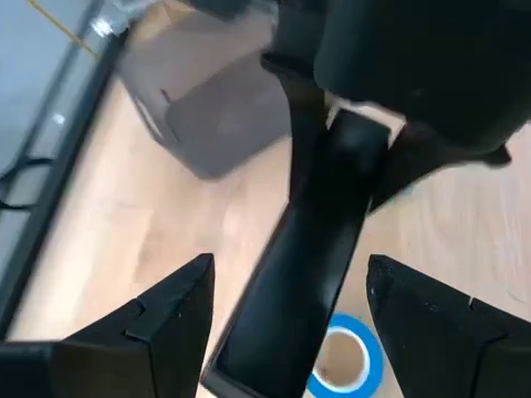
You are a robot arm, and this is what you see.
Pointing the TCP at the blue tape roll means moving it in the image down.
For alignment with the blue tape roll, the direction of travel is right.
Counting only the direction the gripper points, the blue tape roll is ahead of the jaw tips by 0.12 metres.
